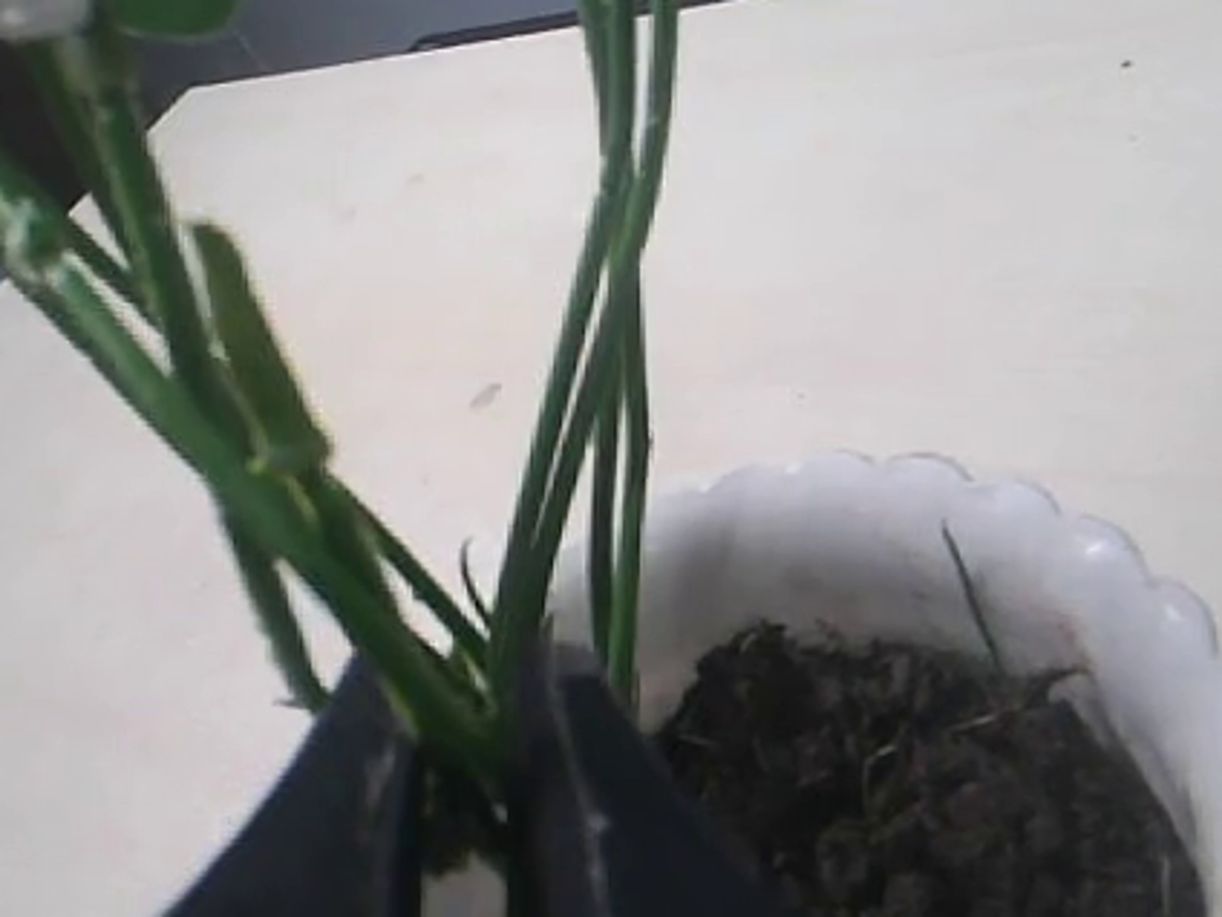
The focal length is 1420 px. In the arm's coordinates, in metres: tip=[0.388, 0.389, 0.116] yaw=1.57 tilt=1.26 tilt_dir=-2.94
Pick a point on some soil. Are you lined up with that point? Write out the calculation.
Soil: pixel (946, 852)
Spot straight below the gripper: below the image
Gap right in the image ≈ 0.020 m
Gap up in the image ≈ 0.022 m
Image right, in the arm's axes = (cos(yaw), sin(yaw)) = (cos(1.57), sin(1.57)) = (0.001, 1.000)
Image up, in the arm's axes = (-sin(yaw), cos(yaw)) = (-1.000, 0.001)
Move = gap right * image right + gap up * image up = 0.020 * (0.001, 1.000) + 0.022 * (-1.000, 0.001) = (-0.022, 0.020) m
New position = tip + move = (0.388, 0.389) + (-0.022, 0.020) = (0.366, 0.409) m
Distance to move = sqrt((-0.022)^2 + 0.020^2) = 0.030 m
Lined up (within 0.02 m)? 0.030 >= 0.02, so no
